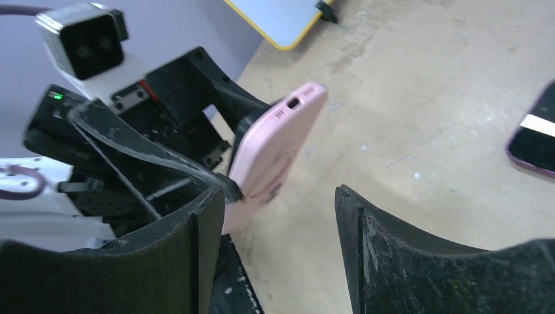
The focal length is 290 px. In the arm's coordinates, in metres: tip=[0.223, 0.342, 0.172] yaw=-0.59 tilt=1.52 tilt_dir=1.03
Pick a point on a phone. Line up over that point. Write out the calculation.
Phone: pixel (268, 146)
Going straight down, the gripper lands at: (413, 253)
Error right in the picture ≈ -0.001 m
Error up in the picture ≈ 0.026 m
Picture right, in the arm's axes = (cos(yaw), sin(yaw)) = (cos(-0.59), sin(-0.59)) = (0.831, -0.556)
Picture up, in the arm's axes = (-sin(yaw), cos(yaw)) = (0.556, 0.831)
Move = error right · picture right + error up · picture up = -0.001 · (0.831, -0.556) + 0.026 · (0.556, 0.831) = (0.014, 0.022) m
New position = tip + move = (0.223, 0.342) + (0.014, 0.022) = (0.237, 0.364) m
Length of the move = √(0.014² + 0.022²) = 0.026 m
Already lined up (within 0.02 m)? 0.026 ≥ 0.02, so no
